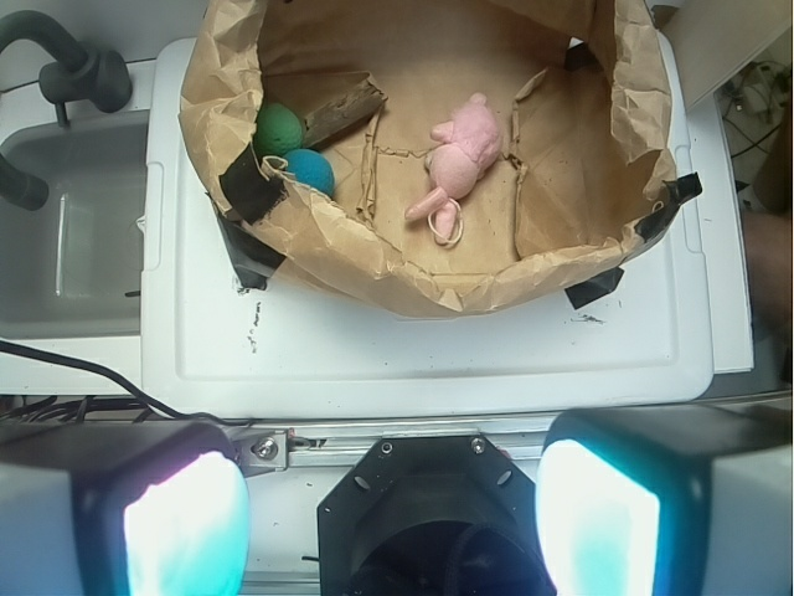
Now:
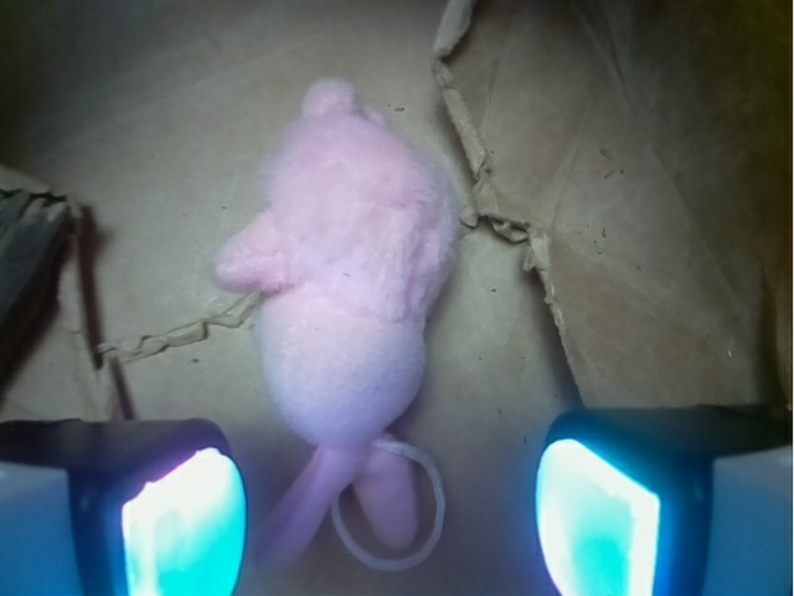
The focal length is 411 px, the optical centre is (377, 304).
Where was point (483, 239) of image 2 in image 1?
[507, 164]
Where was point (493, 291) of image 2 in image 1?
[504, 182]
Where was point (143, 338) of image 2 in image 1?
[387, 148]
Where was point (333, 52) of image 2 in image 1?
[484, 84]
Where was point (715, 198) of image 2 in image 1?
[595, 182]
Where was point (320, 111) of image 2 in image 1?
[476, 101]
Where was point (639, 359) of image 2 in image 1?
[542, 218]
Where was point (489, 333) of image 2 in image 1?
[496, 194]
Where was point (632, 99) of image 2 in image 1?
[580, 139]
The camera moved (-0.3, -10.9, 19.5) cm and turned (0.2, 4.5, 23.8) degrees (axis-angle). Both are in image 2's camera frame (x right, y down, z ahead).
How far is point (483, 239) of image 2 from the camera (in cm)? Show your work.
Same point in image 1: (507, 164)
Lens distortion: small
With the camera's turn undone = (507, 164) rotated by (-0.2, -4.5, -23.8) degrees = (408, 134)
Parallax in y = 134 - 239 = -105 px
Pixels from centre = 134 - 304 = -170 px
Depth = (focal length × move down - pixels from centre × move ahead) / parallax = (411 × (-10.9) - (-170) × 19.5) / (-105) = (-4479.9 - (-3315)) / (-105) = -1164.9 / (-105) = 11.1 cm
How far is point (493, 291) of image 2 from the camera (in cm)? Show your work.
Same point in image 1: (504, 182)
Lens distortion: small
With the camera's turn undone = (504, 182) rotated by (-0.2, -4.5, -23.8) degrees = (412, 152)
Parallax in y = 152 - 291 = -139 px
Pixels from centre = 152 - 304 = -152 px
Depth = (focal length × move down - pixels from centre × move ahead) / parallax = (411 × (-10.9) - (-152) × 19.5) / (-139) = (-4479.9 - (-2964)) / (-139) = -1515.9 / (-139) = 10.9 cm
